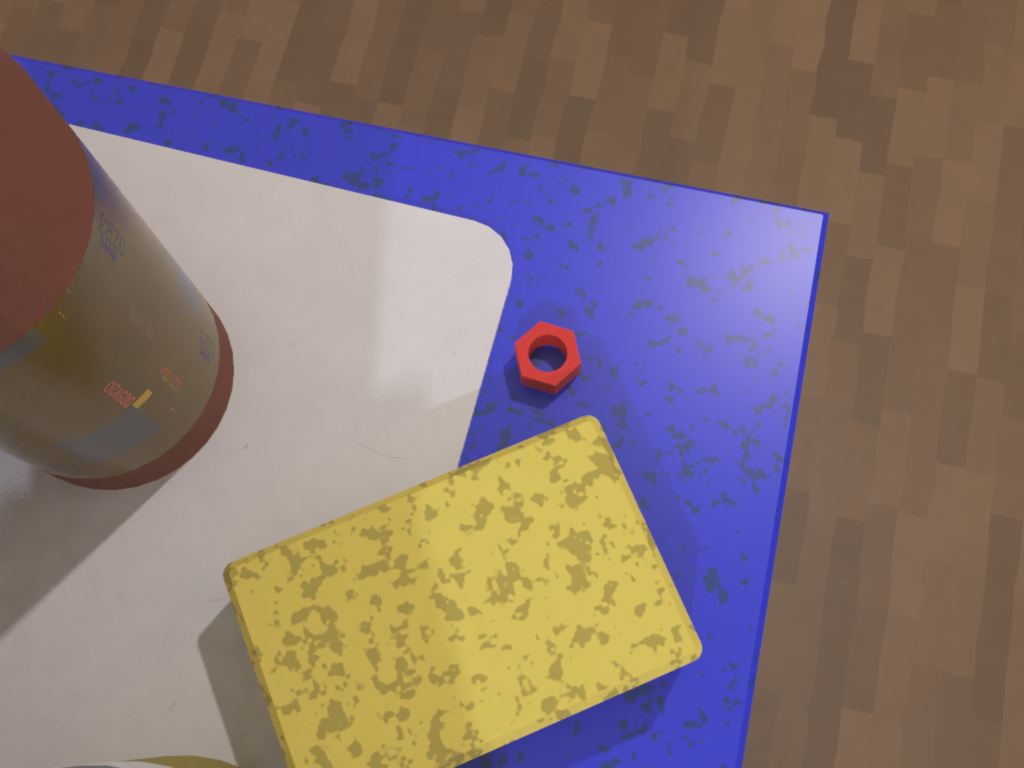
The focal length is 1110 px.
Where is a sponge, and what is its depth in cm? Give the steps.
Position in the image: (462, 610)
Edges: (264, 697), (651, 536)
Span in the image = √((651 − 264)² + (697 − 536)²) = 419 px
Actual span ≈ 9.6 cm
Distance = focal length × actual span ÷ span in the image = 1110 × 9.6 ÷ 419 = 25.4 cm
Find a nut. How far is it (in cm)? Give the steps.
Position in the image: (557, 340)
Edges: (540, 321), (555, 393)
Span in the image = √((555 − 540)² + (393 − 321)²) = 74 px
Actual span ≈ 2.0 cm
Distance = focal length × actual span ÷ span in the image = 1110 × 2.0 ÷ 74 = 30.0 cm
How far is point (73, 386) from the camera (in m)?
0.224
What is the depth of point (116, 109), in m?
0.328
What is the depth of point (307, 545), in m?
0.262
